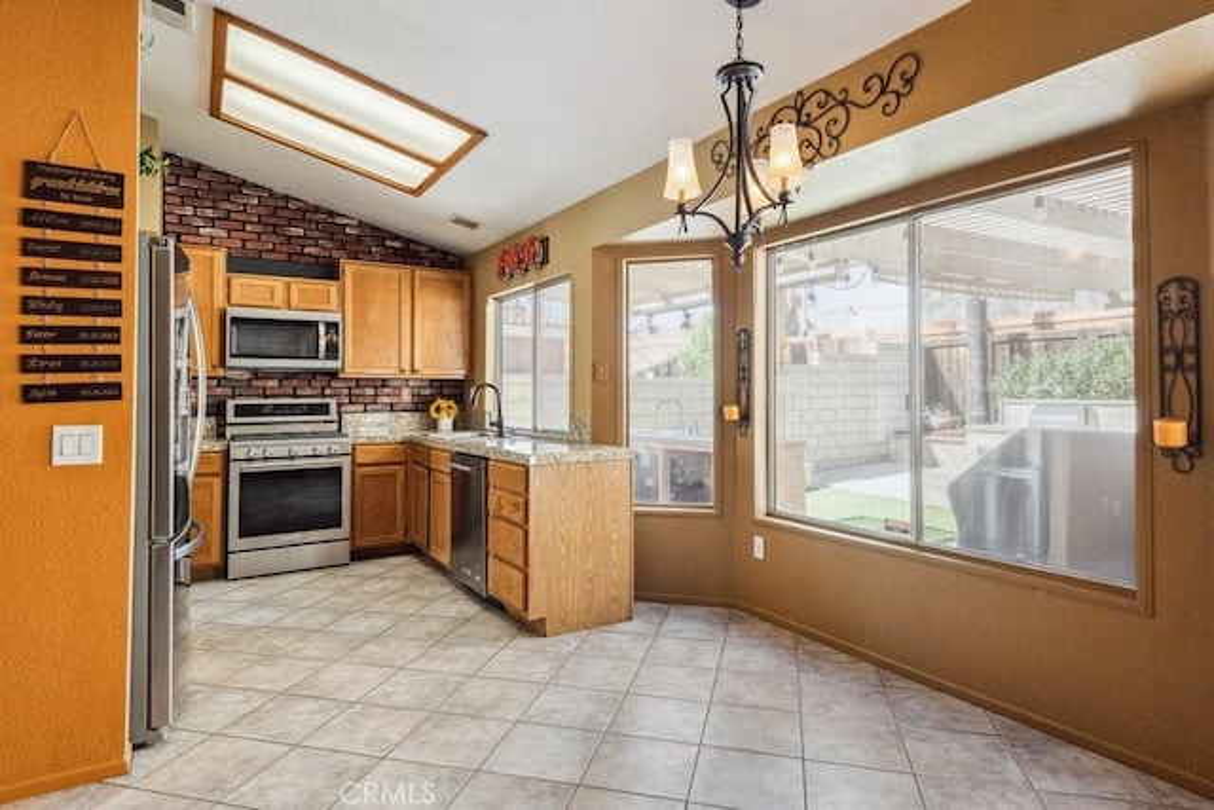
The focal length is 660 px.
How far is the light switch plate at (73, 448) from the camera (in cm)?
204.3
